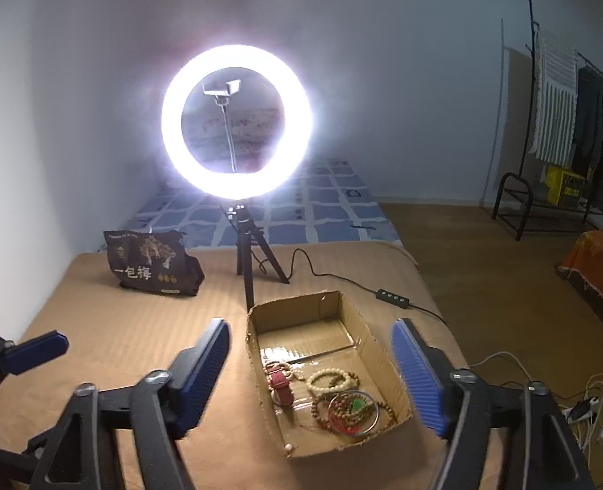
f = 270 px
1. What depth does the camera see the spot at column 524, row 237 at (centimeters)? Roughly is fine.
Depth: 138 cm.
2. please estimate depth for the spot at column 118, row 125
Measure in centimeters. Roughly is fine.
I'd say 82 cm.
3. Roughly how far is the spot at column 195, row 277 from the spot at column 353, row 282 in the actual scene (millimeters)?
Roughly 343 mm.
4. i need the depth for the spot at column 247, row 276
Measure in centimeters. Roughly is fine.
Its depth is about 51 cm.
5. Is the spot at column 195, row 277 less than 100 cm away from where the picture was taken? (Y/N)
Y
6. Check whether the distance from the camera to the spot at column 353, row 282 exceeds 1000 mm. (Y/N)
N
